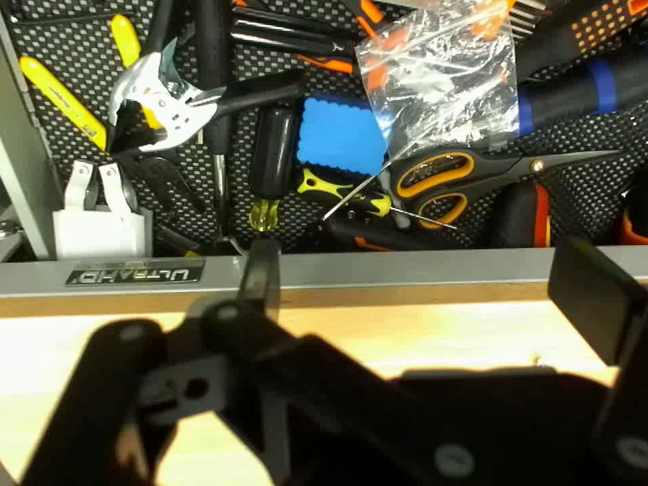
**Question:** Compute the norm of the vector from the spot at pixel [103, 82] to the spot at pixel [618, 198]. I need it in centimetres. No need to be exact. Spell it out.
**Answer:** forty-six centimetres

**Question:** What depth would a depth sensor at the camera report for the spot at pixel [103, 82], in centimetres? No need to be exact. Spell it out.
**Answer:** thirty-eight centimetres

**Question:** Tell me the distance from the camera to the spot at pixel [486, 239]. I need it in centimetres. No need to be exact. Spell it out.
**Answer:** forty-five centimetres

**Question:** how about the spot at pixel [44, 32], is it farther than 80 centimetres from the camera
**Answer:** nope

